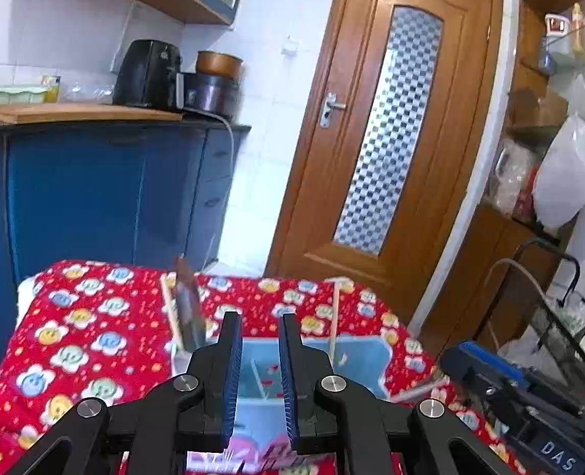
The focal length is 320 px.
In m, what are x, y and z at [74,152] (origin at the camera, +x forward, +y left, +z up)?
(0.576, 0.485, 0.195)

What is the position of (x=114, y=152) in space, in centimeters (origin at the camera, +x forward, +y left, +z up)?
(71.9, 46.0, 22.5)

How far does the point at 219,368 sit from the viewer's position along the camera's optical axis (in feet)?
0.278

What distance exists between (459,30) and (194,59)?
1405 mm

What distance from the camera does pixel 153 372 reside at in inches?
11.45

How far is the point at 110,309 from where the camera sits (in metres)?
0.355

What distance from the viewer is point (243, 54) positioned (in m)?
1.433

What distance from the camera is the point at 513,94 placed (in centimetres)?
102.2

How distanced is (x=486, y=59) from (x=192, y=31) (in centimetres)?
156.0

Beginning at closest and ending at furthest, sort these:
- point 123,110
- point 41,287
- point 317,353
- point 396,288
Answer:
point 317,353 → point 41,287 → point 123,110 → point 396,288

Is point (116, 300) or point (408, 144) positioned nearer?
point (116, 300)

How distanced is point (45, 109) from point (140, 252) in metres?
0.609

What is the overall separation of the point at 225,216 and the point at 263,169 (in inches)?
13.22

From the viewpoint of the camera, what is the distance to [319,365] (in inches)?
3.55

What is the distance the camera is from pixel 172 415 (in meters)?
0.062

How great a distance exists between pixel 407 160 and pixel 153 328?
139.7 centimetres

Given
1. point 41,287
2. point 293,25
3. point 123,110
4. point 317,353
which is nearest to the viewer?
point 317,353

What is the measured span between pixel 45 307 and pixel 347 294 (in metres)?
0.494

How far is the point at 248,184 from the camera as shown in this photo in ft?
5.363

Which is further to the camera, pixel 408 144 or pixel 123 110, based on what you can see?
pixel 408 144

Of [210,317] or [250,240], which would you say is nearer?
[210,317]

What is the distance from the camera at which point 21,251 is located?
1.632 ft

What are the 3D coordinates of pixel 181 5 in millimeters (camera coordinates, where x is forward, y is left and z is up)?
(1094, 472, 1056)
